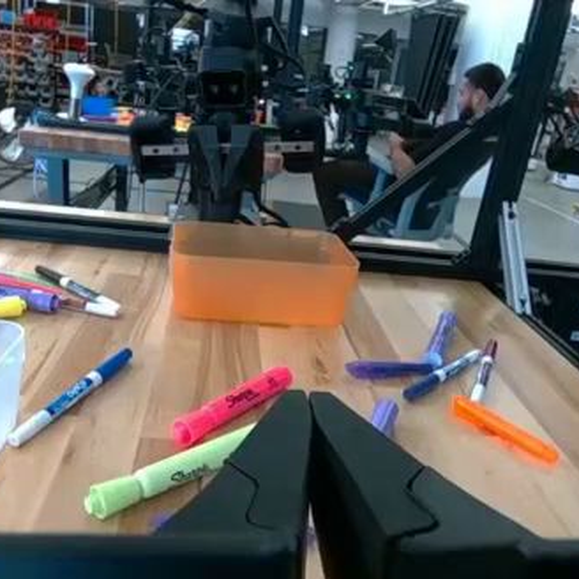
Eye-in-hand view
Q: Counting everything to the gripper's right as seen by the camera, is the green marker at (112, 495) one of the things counted?
A: yes B: no
A: B
Q: Suppose a grasp at the current spot misses the green marker at (112, 495). Seen from the camera, which side of the empty grasp is the green marker at (112, 495) on, left or right?
A: left B: right
A: A
